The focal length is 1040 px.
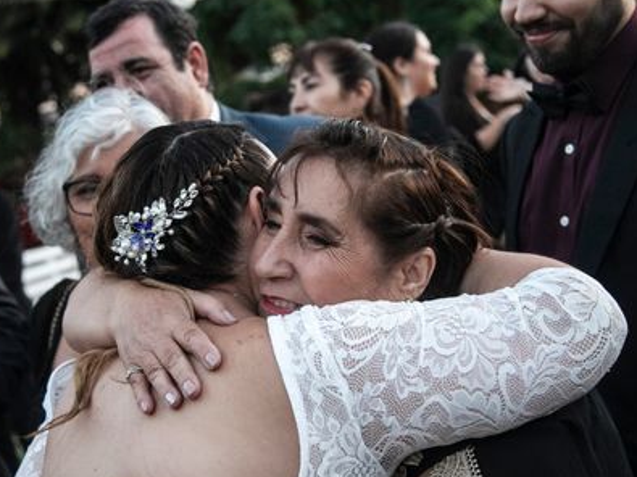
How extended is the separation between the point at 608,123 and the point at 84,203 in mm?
1526

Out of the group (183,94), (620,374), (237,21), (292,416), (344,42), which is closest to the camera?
(292,416)

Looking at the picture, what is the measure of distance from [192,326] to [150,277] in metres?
0.21

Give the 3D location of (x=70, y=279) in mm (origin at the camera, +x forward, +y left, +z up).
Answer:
(3206, 775, -129)

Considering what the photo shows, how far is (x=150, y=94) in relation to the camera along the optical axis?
3705mm

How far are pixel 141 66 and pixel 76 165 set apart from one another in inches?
27.9

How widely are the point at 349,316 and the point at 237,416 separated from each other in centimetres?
24

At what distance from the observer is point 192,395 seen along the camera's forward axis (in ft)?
5.60

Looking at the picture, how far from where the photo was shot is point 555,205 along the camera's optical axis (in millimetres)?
2969

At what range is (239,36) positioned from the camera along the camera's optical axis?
17.6 metres

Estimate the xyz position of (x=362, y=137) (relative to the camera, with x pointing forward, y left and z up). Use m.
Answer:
(1.94, -0.08, 0.19)

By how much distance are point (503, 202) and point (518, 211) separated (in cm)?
67

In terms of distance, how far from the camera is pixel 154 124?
3.17 meters

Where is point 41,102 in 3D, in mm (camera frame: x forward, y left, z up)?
(21479, 5831, 2864)

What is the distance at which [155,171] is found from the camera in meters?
1.99

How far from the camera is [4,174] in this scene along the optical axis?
781 inches

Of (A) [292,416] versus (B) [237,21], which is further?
(B) [237,21]

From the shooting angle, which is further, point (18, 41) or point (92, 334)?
point (18, 41)

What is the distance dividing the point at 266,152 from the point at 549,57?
3.40 ft

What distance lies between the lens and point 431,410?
1619 millimetres

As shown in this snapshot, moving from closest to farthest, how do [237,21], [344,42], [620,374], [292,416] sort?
[292,416]
[620,374]
[344,42]
[237,21]

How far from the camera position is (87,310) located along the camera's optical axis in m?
2.12

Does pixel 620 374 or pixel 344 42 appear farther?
pixel 344 42
